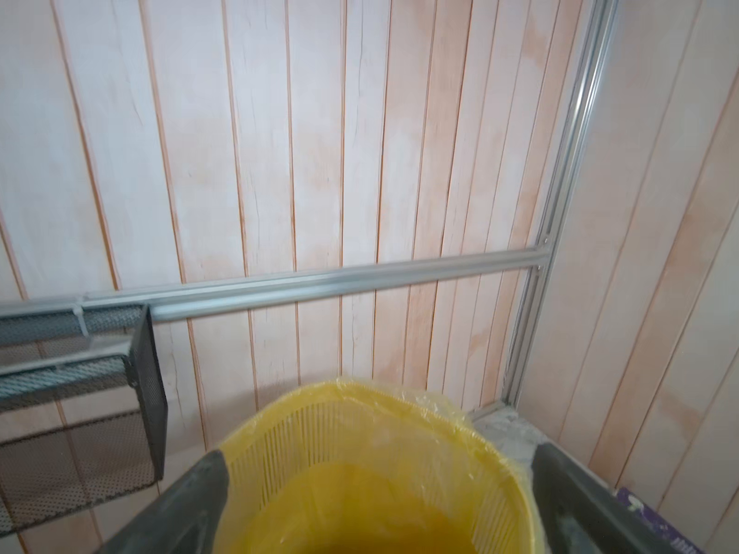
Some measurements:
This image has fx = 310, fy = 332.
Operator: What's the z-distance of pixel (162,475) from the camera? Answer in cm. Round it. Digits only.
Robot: 29
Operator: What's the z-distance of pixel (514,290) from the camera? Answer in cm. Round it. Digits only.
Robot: 73
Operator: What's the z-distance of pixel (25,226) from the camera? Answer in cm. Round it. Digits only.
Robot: 32
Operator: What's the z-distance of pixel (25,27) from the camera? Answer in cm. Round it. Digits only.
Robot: 29
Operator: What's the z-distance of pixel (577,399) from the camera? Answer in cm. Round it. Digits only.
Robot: 69
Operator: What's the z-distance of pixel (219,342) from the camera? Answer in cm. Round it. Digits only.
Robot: 44
